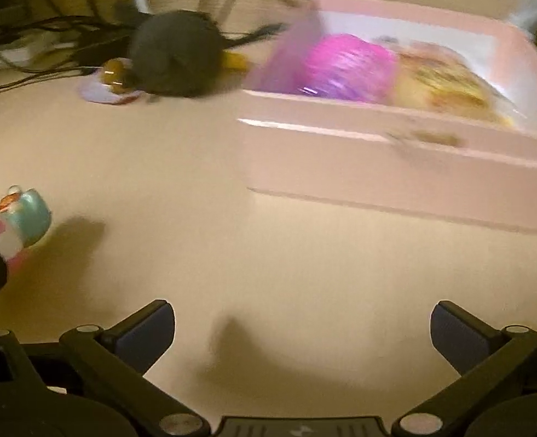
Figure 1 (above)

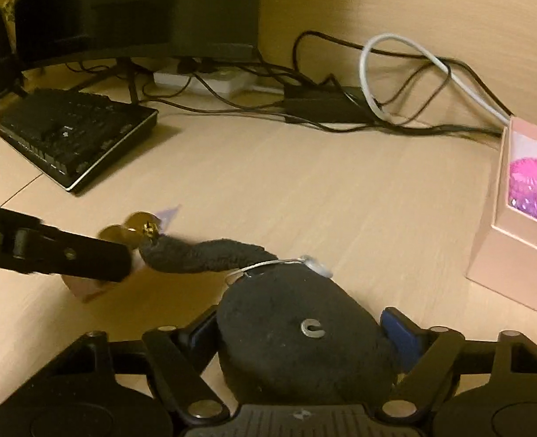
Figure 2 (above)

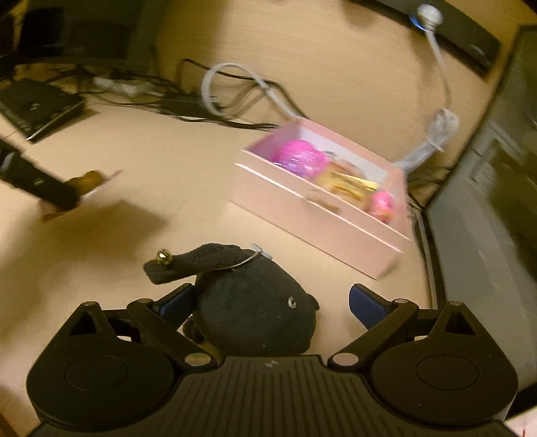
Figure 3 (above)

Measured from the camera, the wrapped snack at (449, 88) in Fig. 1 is 22 cm away.
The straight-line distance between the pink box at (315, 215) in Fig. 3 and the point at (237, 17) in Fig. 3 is 40 cm.
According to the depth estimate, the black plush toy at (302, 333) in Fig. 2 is 10 cm from the camera.
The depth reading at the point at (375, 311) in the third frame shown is 10 cm.
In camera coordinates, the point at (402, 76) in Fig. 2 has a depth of 37 cm.
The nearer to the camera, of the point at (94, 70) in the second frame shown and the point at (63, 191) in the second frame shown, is the point at (63, 191) in the second frame shown.
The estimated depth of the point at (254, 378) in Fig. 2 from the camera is 9 cm.
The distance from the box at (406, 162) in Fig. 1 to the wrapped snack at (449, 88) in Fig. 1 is 6 cm.
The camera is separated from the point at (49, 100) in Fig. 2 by 46 cm.
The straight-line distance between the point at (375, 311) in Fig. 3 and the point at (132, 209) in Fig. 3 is 24 cm.
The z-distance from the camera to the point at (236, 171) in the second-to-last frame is 32 cm.
